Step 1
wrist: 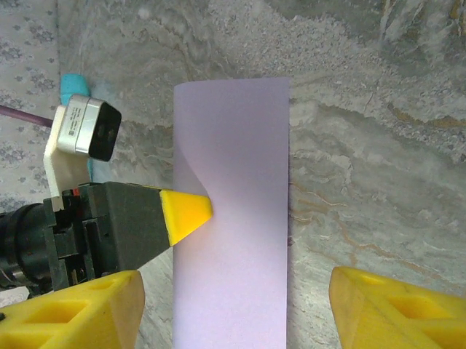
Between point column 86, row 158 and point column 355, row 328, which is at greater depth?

Point column 86, row 158

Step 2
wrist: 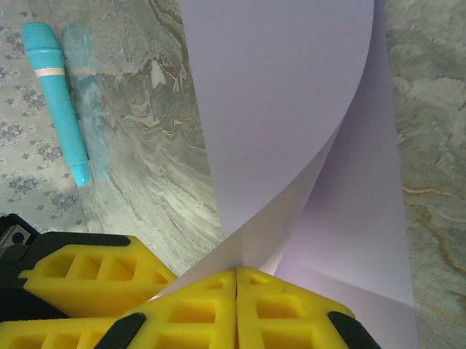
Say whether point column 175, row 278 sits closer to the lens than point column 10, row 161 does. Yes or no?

Yes

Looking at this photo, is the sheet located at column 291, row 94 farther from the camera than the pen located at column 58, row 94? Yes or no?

No

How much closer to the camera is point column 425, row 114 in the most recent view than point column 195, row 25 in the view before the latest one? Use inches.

7.8 inches

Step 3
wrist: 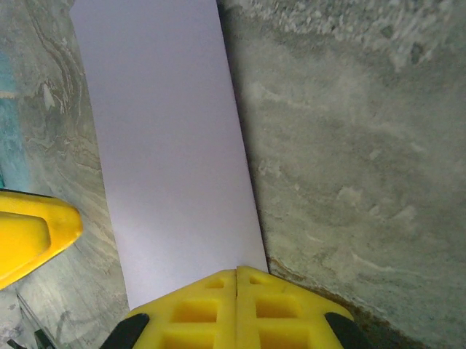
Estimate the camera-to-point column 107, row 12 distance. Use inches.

4.5 inches

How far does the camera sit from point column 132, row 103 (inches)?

4.6 inches

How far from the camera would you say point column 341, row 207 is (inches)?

2.6 inches

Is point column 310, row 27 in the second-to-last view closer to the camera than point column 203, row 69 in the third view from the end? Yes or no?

Yes

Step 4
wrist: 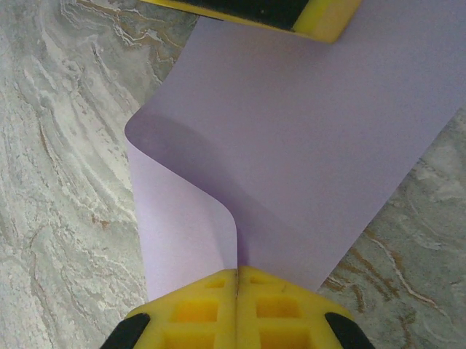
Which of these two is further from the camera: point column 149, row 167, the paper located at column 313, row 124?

Point column 149, row 167

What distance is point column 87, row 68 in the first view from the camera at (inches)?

20.3 inches

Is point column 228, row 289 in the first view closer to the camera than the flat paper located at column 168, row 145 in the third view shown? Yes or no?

No

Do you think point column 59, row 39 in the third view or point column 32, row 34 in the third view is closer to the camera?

Point column 59, row 39 in the third view

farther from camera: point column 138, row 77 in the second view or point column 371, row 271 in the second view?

Point column 138, row 77 in the second view

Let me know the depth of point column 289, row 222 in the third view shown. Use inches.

3.1 inches

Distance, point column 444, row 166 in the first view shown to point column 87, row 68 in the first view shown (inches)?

22.2 inches

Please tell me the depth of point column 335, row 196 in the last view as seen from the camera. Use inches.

3.7 inches

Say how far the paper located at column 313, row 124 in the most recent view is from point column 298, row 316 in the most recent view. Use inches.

2.4 inches

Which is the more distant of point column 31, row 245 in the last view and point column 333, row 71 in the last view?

Point column 31, row 245 in the last view

